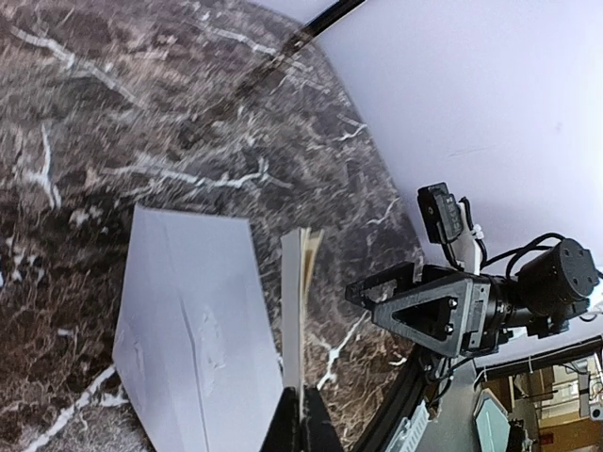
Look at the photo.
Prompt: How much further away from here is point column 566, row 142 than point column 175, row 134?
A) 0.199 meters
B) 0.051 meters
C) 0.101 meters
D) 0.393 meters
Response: A) 0.199 meters

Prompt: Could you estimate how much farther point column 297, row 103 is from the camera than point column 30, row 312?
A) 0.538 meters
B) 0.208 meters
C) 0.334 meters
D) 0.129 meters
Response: C) 0.334 meters

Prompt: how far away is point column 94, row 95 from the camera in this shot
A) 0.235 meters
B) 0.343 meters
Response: A) 0.235 meters

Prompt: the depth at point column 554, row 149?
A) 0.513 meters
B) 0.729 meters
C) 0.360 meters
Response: A) 0.513 meters

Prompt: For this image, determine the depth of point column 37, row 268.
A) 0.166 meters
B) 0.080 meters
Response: A) 0.166 meters

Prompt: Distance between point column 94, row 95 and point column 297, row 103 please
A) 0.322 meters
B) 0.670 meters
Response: A) 0.322 meters

